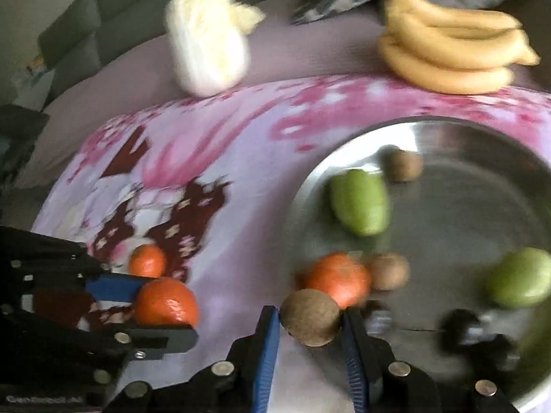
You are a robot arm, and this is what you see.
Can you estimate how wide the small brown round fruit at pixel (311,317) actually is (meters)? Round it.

Best guess: 0.03 meters.

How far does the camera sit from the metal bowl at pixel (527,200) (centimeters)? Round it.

The camera is 19 centimeters from the metal bowl at pixel (527,200).

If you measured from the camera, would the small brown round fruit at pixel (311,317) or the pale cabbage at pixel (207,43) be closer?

The nearer one is the small brown round fruit.

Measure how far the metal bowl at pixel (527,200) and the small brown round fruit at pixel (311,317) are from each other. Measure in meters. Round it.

~0.21 meters

